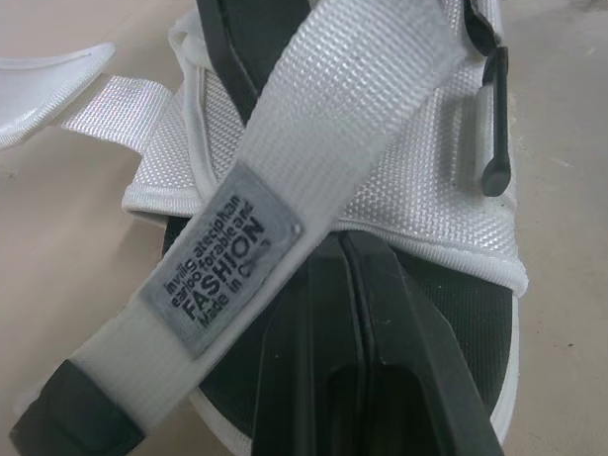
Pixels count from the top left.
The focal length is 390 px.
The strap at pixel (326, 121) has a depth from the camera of 6.3 cm.
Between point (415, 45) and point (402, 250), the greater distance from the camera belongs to point (402, 250).
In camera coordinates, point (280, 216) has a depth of 6.4 cm.
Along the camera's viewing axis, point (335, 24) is 6.3 cm out.
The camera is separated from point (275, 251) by 6.5 cm.
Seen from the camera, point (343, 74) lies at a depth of 6.3 cm.
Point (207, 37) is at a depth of 7.9 cm.
